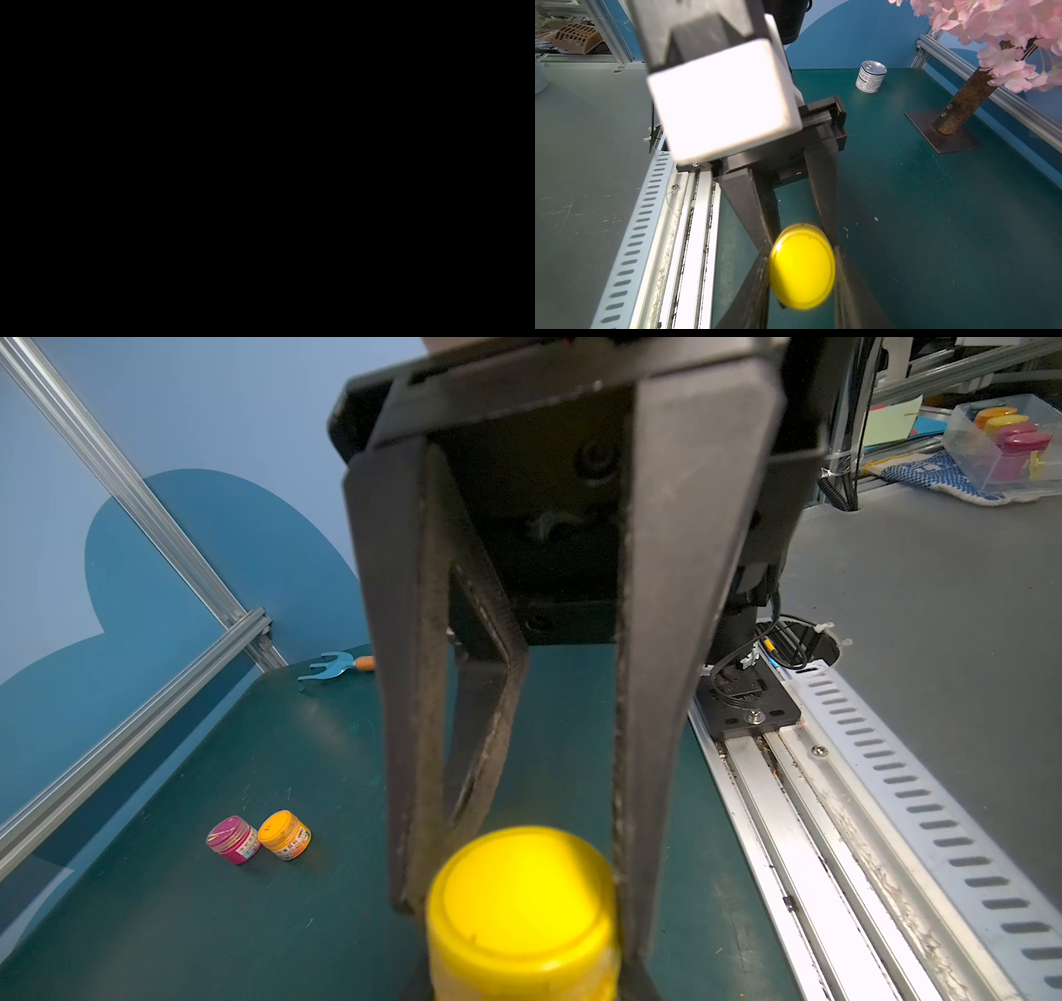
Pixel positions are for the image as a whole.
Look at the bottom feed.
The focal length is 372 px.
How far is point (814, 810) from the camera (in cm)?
26.0
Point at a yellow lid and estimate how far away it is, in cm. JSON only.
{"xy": [516, 889], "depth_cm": 6.9}
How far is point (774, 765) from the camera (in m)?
0.296
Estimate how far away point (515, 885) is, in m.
0.070
